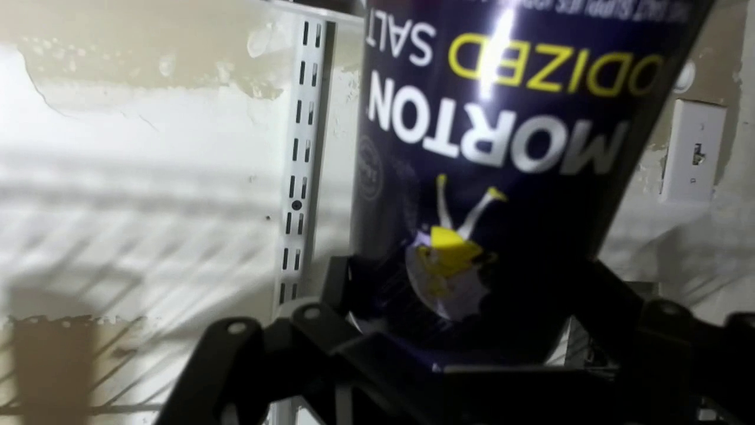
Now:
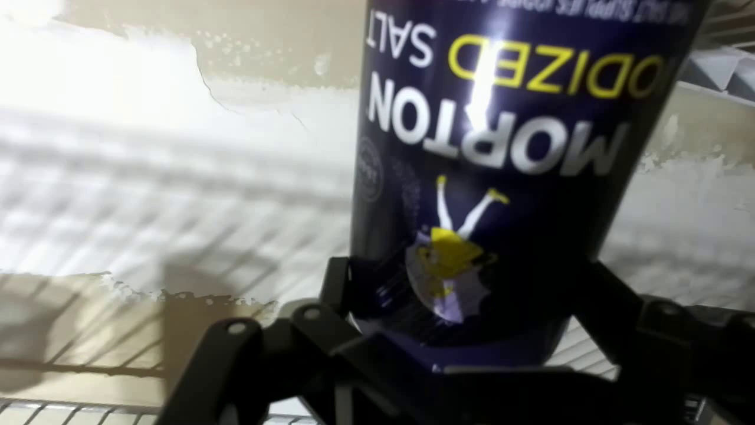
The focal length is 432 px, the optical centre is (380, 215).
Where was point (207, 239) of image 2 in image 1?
[56, 256]
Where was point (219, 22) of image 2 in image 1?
[48, 26]
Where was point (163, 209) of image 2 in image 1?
[3, 227]
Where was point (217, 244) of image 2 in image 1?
[69, 260]
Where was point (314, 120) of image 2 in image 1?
[164, 122]
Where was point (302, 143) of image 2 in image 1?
[154, 147]
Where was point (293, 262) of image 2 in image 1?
[159, 273]
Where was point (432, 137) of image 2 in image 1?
moved
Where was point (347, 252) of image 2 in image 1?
[217, 258]
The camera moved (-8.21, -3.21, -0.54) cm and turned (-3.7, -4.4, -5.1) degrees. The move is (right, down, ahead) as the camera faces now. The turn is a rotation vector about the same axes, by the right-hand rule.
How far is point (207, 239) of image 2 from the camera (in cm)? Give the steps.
Same point in image 1: (56, 256)
Lens distortion: small
Corrected for the turn = (56, 256) rotated by (3.7, 4.4, 5.1) degrees = (105, 201)
Parallax in x = 105 - 207 = -102 px
Pixels from centre = 105 - 380 = -275 px
Depth = (focal length * move right - pixels from centre * move ahead) / parallax = (432 * (-8.21) - (-275) * (-0.54)) / (-102) = (-3546.72 - 148.5) / (-102) = -3695.22 / (-102) = 36.2 cm
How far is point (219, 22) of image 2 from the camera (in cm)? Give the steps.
Same point in image 1: (48, 26)
Lens distortion: small
Corrected for the turn = (48, 26) rotated by (3.7, 4.4, 5.1) degrees = (107, -24)
Parallax in x = 107 - 219 = -112 px
Pixels from centre = 107 - 380 = -273 px
Depth = (focal length * move right - pixels from centre * move ahead) / parallax = (432 * (-8.21) - (-273) * (-0.54)) / (-112) = (-3546.72 - 147.42) / (-112) = -3694.14 / (-112) = 33.0 cm
